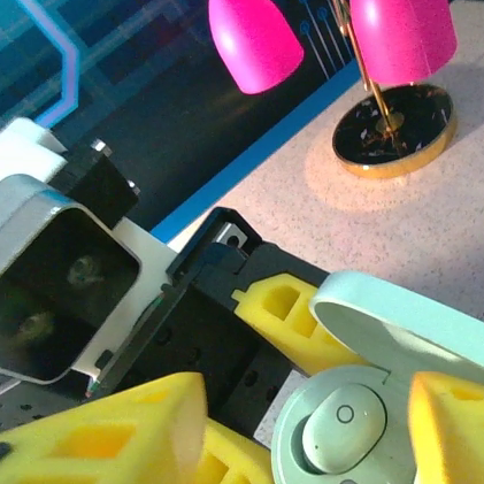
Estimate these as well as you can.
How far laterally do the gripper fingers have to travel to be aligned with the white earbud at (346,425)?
Probably 0.9cm to the right.
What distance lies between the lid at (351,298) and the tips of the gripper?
2.2cm from the fingertips.
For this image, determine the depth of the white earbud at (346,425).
10.2cm, roughly.
